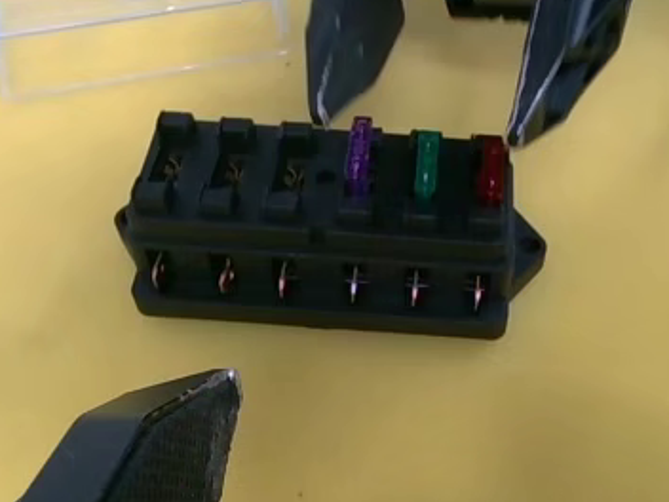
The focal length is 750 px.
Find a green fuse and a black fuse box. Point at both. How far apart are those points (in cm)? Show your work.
Green fuse: at (426, 137), depth ≈ 18.0 cm
Black fuse box: at (362, 227), depth ≈ 17.6 cm
Offset in the image plane ≈ 2.7 cm
Depth offset = 18.0 − 17.6 = 0.4 cm
Straight-line distance = √(offset in the image plane² + depth offset²) = √(2.7² + 0.4²) = 2.7 cm
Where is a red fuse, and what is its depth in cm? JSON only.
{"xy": [493, 166], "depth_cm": 17.8}
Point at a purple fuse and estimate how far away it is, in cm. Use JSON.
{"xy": [358, 164], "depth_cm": 17.9}
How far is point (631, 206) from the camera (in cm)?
21.6
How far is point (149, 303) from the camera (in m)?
0.19
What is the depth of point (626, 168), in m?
0.22
